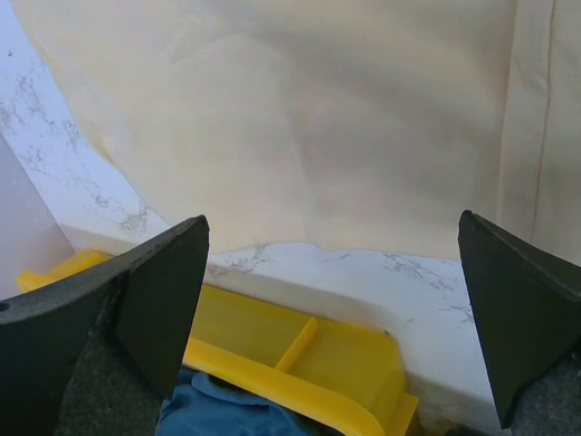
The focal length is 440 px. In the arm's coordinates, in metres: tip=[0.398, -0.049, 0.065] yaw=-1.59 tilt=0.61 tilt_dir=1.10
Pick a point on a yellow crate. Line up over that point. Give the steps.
Yellow crate: at (336, 373)
Going straight down, the gripper lands at: (398, 152)
Gap right in the image ~ -0.008 m
Gap up in the image ~ -0.124 m
Image right, in the arm's axes = (cos(yaw), sin(yaw)) = (cos(-1.59), sin(-1.59)) = (-0.019, -1.000)
Image up, in the arm's axes = (-sin(yaw), cos(yaw)) = (1.000, -0.019)
Move = gap right * image right + gap up * image up = -0.008 * (-0.019, -1.000) + (-0.124) * (1.000, -0.019) = (-0.124, 0.010) m
New position = tip + move = (0.398, -0.049) + (-0.124, 0.010) = (0.274, -0.039) m
Distance to move = sqrt((-0.124)**2 + 0.010**2) = 0.124 m
Already lined up (within 0.02 m)? 0.124 >= 0.02, so no
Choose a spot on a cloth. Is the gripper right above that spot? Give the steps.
Cloth: at (342, 73)
Going straight down, the gripper lands at: (398, 152)
Gap right in the image ~ -0.027 m
Gap up in the image ~ 0.029 m
Image right, in the arm's axes = (cos(yaw), sin(yaw)) = (cos(-1.59), sin(-1.59)) = (-0.019, -1.000)
Image up, in the arm's axes = (-sin(yaw), cos(yaw)) = (1.000, -0.019)
Move = gap right * image right + gap up * image up = -0.027 * (-0.019, -1.000) + 0.029 * (1.000, -0.019) = (0.030, 0.026) m
New position = tip + move = (0.398, -0.049) + (0.030, 0.026) = (0.428, -0.023) m
Distance to move = sqrt(0.030**2 + 0.026**2) = 0.040 m
Lined up (within 0.02 m)? 0.040 >= 0.02, so no
